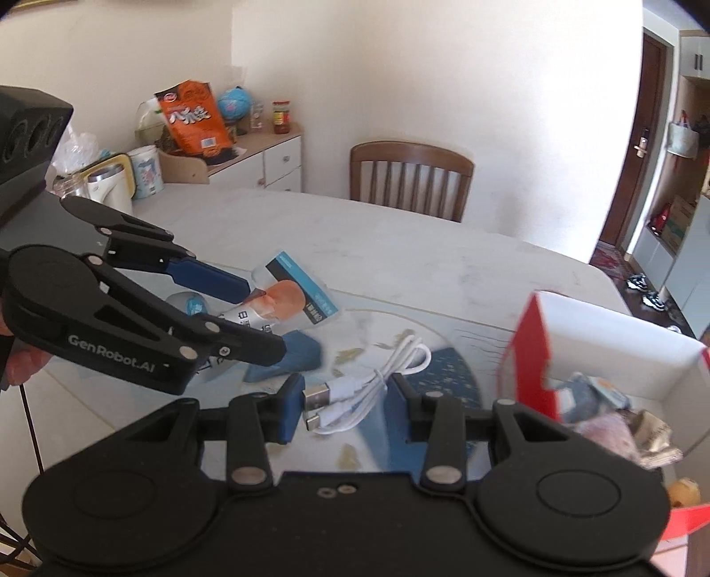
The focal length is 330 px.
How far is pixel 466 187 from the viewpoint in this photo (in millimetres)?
1083

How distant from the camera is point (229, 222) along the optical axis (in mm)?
592

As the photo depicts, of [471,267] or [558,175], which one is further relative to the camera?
[558,175]

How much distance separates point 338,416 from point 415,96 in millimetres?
1194

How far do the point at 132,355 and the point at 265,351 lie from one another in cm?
7.3

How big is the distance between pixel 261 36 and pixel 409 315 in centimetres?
130.2

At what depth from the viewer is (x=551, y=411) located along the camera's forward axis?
0.600 feet

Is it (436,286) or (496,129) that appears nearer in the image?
(436,286)

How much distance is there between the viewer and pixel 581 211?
3.348 ft

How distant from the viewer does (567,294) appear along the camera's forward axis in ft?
1.512

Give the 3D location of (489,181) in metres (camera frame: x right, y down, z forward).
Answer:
(0.534, -0.464, 1.104)

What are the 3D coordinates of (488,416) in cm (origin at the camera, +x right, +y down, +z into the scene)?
(4.0, 3.1, 8.4)

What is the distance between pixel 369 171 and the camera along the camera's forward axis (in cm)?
114.1

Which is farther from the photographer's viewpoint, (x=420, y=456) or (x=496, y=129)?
(x=496, y=129)

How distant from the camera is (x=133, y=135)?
0.763 m

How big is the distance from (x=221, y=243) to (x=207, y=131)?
437mm

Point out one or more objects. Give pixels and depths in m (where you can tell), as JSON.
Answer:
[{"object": "box", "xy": [530, 351], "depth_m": 0.255}, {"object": "cable", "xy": [360, 391]}]

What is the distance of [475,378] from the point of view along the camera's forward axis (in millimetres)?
334
